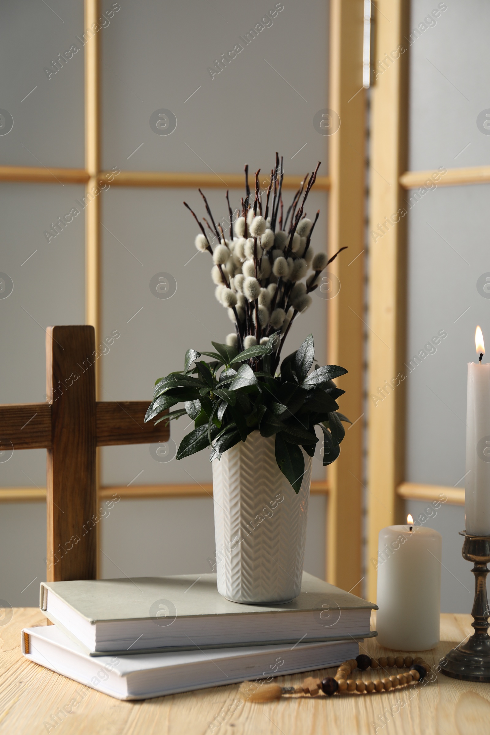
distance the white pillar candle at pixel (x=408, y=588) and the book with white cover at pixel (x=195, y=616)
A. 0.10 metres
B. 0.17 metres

B

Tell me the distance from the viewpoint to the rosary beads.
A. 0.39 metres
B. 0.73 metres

B

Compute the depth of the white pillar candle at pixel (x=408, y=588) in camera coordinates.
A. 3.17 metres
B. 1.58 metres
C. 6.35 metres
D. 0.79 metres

D

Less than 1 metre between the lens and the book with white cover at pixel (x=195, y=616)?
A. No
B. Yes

B

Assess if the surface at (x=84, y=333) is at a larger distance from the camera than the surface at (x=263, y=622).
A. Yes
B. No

A

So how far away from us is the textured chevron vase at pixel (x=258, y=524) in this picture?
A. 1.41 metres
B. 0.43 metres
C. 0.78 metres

C

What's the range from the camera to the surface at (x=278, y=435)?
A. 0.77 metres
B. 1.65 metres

A

